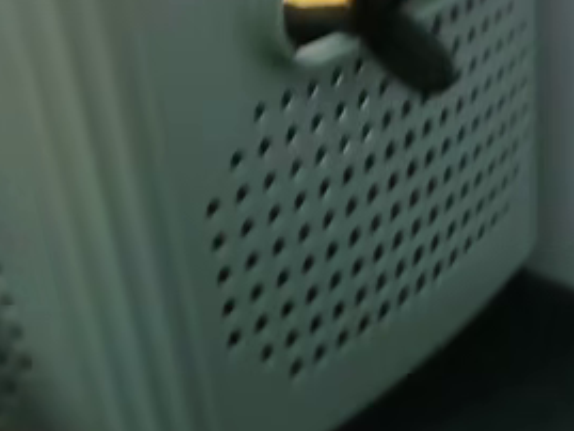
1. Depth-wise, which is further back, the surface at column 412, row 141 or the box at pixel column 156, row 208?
surface at column 412, row 141
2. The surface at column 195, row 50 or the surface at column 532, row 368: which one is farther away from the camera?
surface at column 532, row 368
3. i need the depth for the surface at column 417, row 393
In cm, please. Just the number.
43.3
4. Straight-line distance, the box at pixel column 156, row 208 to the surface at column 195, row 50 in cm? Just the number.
4.1
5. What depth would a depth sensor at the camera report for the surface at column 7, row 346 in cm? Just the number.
36.6
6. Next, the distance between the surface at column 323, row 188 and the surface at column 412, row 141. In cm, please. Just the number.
4.2
